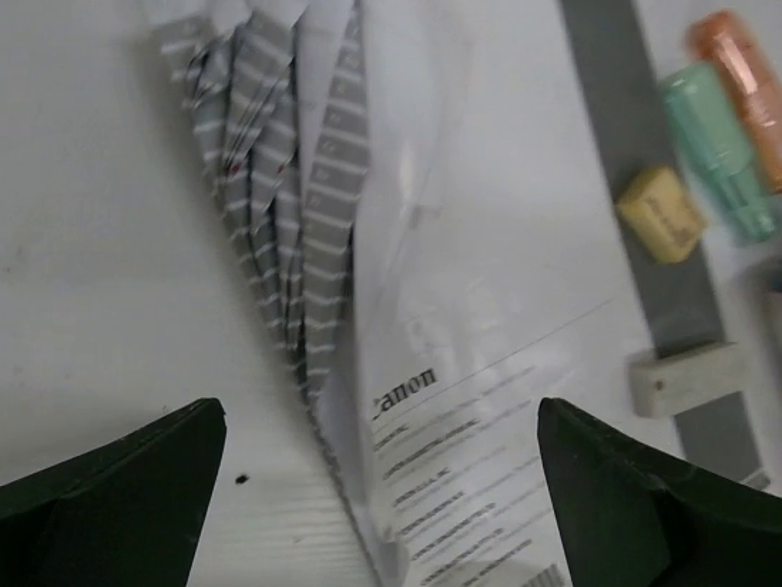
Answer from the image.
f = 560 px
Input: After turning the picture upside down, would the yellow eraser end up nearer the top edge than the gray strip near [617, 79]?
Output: yes
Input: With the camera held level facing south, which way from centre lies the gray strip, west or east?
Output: west
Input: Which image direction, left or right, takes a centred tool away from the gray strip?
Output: left
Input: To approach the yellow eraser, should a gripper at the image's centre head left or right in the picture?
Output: right
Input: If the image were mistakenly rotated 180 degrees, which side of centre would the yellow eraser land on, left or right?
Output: left
